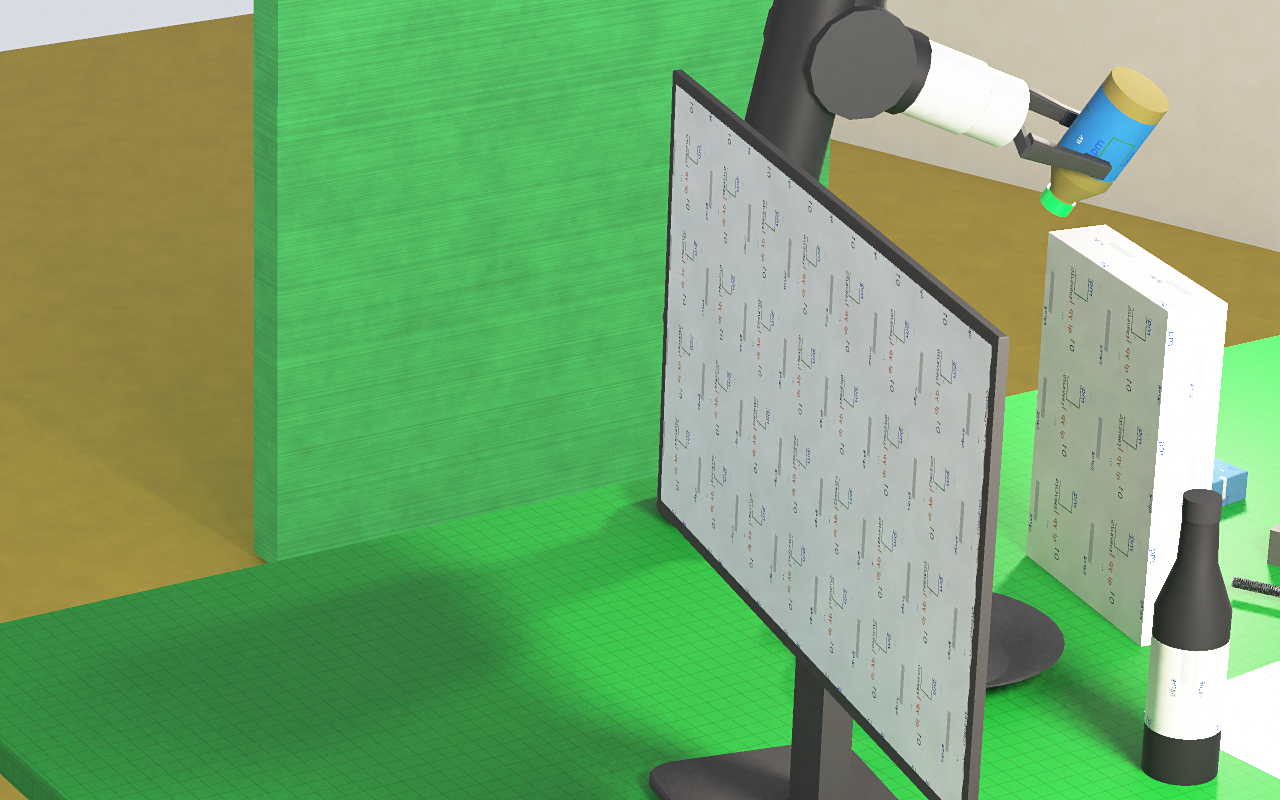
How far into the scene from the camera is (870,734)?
3.125m

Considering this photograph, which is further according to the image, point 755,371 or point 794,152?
point 794,152

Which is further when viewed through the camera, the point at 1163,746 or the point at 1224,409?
the point at 1224,409

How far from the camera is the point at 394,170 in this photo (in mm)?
5800

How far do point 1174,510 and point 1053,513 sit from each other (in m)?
0.171

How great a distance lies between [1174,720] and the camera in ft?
11.010

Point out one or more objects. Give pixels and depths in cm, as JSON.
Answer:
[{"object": "box", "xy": [1120, 419], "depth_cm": 359.1}]

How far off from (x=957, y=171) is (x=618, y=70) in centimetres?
172.1

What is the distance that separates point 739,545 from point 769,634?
0.291m

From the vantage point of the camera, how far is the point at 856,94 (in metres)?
3.684

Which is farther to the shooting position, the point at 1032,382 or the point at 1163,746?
the point at 1032,382

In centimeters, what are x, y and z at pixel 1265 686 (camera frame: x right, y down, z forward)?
(50.9, 23.3, 354.5)

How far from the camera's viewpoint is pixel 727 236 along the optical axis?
3287 millimetres

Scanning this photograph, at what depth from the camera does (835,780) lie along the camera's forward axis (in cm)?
325.9

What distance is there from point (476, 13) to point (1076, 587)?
7.458 feet

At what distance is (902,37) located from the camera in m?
3.680

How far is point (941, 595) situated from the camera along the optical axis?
2.977 m

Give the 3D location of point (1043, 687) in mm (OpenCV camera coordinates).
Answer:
(327, 233, 3531)
